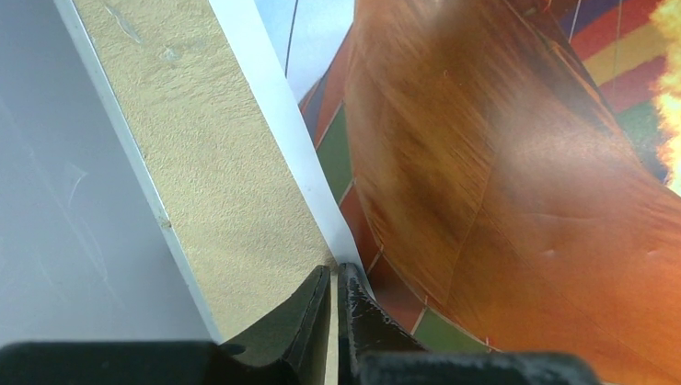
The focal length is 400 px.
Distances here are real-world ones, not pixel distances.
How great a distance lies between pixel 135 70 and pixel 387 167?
0.089 meters

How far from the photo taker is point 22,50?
0.524ft

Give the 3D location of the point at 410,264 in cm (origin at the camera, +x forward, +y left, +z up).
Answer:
(14.2, -2.6, -2.6)

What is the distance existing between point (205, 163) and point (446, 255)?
9.2 cm

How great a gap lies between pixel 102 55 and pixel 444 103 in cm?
11.2

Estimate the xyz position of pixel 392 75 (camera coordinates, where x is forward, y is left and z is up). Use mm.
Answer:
(112, -15, 33)

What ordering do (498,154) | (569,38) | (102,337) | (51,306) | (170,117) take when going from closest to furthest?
1. (569,38)
2. (498,154)
3. (170,117)
4. (51,306)
5. (102,337)

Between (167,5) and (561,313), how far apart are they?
158 mm

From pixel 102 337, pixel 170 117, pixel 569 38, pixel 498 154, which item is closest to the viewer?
pixel 569 38

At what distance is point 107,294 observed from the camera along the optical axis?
7.95 inches

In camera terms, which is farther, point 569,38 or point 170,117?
point 170,117

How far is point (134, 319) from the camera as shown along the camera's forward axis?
21.8cm

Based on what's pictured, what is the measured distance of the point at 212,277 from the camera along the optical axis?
0.175m

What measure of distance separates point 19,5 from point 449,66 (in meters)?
0.162

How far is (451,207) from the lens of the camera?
4.95 inches

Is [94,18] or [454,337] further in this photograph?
[454,337]

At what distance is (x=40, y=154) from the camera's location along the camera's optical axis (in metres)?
0.172

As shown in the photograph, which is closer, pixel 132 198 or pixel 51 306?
pixel 51 306

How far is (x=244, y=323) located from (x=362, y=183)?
99 mm

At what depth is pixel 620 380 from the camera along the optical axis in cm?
13.1

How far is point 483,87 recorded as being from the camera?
0.107 meters

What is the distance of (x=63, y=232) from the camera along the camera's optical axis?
182mm

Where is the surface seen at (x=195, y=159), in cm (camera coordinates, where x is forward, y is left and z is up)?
(14.4, 5.2, 1.2)
